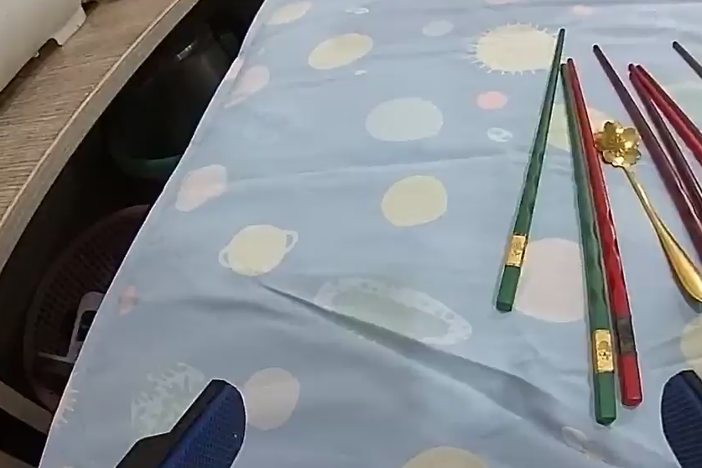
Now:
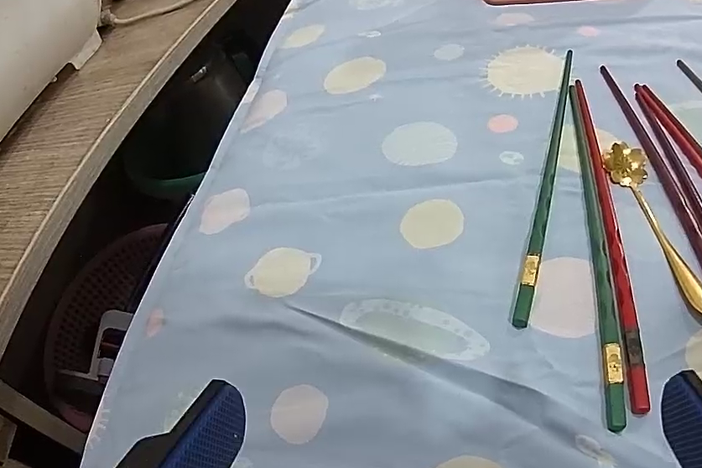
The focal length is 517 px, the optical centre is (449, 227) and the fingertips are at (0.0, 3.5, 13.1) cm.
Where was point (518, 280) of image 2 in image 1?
[503, 260]
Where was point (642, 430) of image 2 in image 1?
[634, 423]
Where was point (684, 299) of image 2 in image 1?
[679, 285]
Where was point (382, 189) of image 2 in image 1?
[364, 165]
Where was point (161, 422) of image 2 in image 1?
[132, 406]
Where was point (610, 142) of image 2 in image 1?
[602, 121]
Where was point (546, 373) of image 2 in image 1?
[531, 359]
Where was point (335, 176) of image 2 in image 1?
[316, 151]
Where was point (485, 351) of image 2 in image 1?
[467, 335]
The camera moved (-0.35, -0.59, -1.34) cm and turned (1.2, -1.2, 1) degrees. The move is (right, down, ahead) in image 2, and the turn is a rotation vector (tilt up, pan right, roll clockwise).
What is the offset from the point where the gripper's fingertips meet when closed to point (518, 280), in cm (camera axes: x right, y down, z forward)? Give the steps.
In image 1: (503, 260)
Lens distortion: small
Without the rotation = (503, 260) rotated by (-1.2, 1.2, -1) degrees = (515, 270)
Disparity in y = 270 - 280 = -10 px
Pixels from centre = 270 - 227 = 43 px
Depth = (focal length * move down - pixels from centre * move ahead) / disparity = (517 * (-0.59) - 43 * (-1.34)) / (-10) = (-305.03 - (-57.62)) / (-10) = -247.41 / (-10) = 24.7 cm
Right of the camera = (x - centre x) * depth / focal length = (518 - 449) * 24.7 / 517 = 3.3 cm
Down from the camera = (y - centre y) * depth / focal length = (280 - 227) * 24.7 / 517 = 2.5 cm
From the fingertips = (right, down, depth) - fingertips = (3.3, 2.5, 24.7) - (0.0, 3.5, 13.1) = (3.3, -1.0, 11.6) cm
Between the fingers? no
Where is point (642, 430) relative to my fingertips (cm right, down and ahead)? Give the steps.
In image 1: (634, 423)
Lens distortion: too large to triangulate
Depth ≈ 19.5 cm
Right of the camera ≈ 8.2 cm
Down from the camera ≈ 8.6 cm
From the fingertips = (right, down, depth) - fingertips = (8.2, 8.6, 19.5) - (0.0, 3.5, 13.1) = (8.2, 5.1, 6.4) cm
Between the fingers? no
